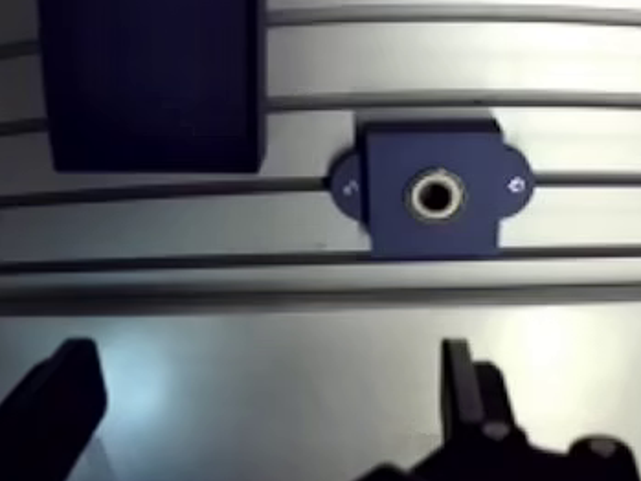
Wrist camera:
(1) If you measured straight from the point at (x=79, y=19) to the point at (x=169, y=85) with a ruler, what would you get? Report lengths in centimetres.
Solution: 6.8 cm
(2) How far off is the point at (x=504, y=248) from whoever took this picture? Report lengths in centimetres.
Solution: 43.5 cm
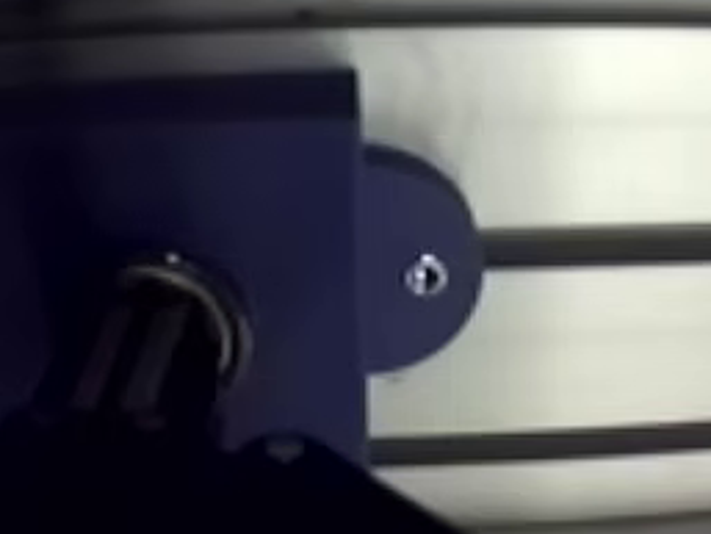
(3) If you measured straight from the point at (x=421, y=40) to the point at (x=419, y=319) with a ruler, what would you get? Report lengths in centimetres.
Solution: 5.3 cm
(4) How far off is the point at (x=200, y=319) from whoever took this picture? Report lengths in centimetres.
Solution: 17.5 cm
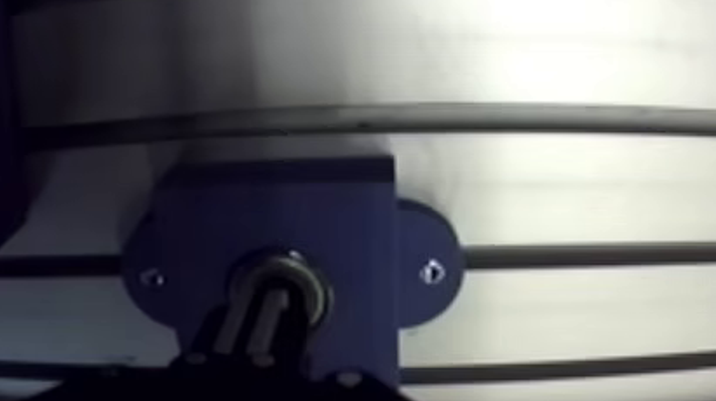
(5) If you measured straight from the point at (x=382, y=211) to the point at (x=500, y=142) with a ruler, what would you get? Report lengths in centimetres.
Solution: 4.8 cm
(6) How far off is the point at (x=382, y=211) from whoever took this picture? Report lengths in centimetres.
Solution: 19.7 cm
